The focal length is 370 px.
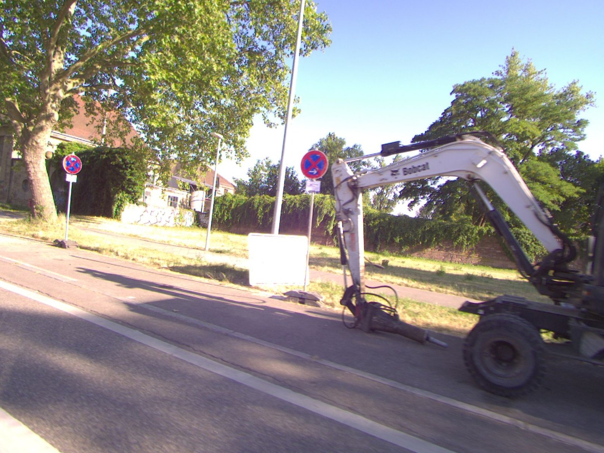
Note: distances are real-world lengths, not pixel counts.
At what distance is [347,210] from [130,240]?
41.7 ft

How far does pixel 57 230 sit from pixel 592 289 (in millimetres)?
16974

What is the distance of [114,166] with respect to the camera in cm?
2767

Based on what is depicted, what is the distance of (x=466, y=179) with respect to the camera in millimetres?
5361

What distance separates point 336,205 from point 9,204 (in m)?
42.9

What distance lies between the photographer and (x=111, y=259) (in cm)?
1075

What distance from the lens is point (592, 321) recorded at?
4.29 meters

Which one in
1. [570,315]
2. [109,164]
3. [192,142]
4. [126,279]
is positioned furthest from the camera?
[109,164]

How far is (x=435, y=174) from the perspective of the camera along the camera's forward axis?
554cm

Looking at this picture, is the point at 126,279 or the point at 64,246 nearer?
the point at 126,279

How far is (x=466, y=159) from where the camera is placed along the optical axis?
5385 millimetres

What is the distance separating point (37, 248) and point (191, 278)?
19.0 feet

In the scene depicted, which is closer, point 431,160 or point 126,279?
point 431,160

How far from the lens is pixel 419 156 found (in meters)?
5.70

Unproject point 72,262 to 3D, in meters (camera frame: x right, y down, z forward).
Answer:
(-5.95, 0.90, 9.51)

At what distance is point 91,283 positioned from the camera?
7431mm

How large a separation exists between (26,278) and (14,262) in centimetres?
198

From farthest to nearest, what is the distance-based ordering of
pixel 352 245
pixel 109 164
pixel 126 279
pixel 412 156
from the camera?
pixel 109 164, pixel 126 279, pixel 352 245, pixel 412 156

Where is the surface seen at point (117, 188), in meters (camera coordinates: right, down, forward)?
(-13.84, -2.71, 27.71)

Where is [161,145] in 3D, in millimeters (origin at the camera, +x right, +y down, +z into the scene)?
(-8526, -4713, 22561)

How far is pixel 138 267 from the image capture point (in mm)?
9925

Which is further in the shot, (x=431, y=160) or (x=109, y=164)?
(x=109, y=164)

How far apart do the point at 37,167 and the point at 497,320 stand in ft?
57.1
